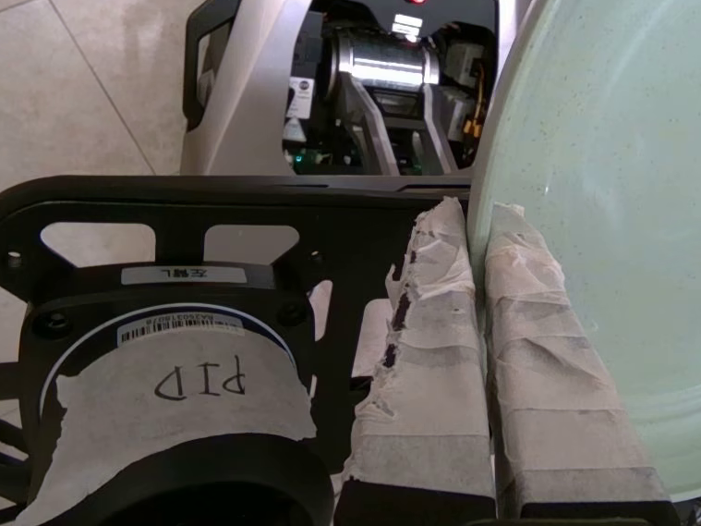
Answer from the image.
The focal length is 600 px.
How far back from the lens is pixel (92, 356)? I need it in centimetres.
It's about 19.9cm away.
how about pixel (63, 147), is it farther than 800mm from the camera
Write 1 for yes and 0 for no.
1
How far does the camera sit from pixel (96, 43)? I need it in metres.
Maybe 0.997m.
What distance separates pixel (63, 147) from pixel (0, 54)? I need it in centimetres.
Roughly 16.2cm in a straight line.
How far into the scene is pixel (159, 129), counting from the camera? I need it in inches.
I'd say 43.0in.
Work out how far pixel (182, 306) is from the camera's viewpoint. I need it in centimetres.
20.7cm or so.
